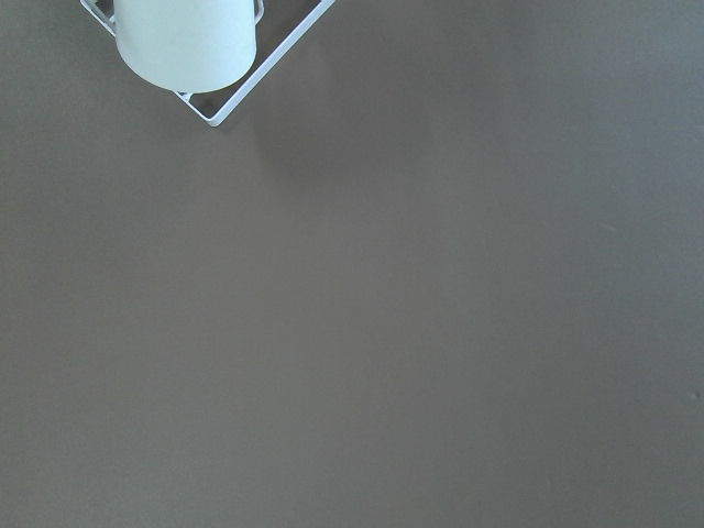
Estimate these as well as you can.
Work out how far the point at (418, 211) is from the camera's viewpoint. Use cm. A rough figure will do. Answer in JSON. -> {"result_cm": 37}
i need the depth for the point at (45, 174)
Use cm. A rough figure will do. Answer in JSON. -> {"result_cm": 37}
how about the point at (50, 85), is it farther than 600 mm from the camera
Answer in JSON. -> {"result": false}
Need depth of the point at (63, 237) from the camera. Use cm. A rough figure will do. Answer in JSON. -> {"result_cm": 37}
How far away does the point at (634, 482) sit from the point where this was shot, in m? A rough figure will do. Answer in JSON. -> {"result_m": 0.37}
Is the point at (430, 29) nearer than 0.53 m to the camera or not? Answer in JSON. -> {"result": true}
